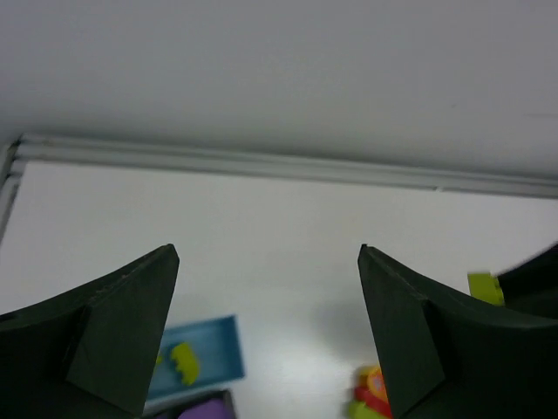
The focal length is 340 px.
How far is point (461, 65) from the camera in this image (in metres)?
0.465

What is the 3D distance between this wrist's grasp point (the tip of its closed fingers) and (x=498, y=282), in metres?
0.260

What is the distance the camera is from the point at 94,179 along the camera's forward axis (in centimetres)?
51.7

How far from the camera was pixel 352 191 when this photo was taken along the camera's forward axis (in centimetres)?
60.8

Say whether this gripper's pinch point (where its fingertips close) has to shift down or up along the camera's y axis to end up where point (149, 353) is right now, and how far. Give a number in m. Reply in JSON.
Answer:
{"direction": "down", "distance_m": 0.032}

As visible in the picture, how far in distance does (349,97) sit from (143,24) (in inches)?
11.46

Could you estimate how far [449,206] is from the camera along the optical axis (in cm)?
64.0

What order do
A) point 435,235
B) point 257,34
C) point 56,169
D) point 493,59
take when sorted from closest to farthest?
point 257,34 → point 493,59 → point 56,169 → point 435,235

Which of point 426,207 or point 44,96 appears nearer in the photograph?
point 44,96

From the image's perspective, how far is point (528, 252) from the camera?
2.076 feet

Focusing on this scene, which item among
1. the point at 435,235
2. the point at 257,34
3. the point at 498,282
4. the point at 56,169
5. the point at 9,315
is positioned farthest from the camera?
the point at 435,235

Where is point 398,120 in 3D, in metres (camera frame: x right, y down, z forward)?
(0.192, -0.149, 0.564)

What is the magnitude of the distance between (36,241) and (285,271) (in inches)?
13.79

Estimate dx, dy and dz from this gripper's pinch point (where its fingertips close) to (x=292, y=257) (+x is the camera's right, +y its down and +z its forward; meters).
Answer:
(0.023, 0.056, 0.382)

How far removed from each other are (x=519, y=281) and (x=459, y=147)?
0.404 m

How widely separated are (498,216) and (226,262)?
0.526 meters

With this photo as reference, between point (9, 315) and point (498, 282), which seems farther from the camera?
point (498, 282)

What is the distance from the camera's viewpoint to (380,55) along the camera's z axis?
445 mm

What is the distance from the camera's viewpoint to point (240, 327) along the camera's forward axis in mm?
473

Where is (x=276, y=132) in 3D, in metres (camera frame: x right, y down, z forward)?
(-0.009, -0.131, 0.576)

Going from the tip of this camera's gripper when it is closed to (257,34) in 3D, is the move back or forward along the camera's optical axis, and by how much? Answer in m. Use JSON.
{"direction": "forward", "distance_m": 0.259}

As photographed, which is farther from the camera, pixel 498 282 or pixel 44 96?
pixel 44 96

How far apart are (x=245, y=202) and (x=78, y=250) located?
0.247 meters

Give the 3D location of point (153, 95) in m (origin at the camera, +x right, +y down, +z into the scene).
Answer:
(-0.185, -0.164, 0.489)

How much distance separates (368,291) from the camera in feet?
0.440

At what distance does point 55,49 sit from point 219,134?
9.69 inches

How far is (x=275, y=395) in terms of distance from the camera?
44.6 cm
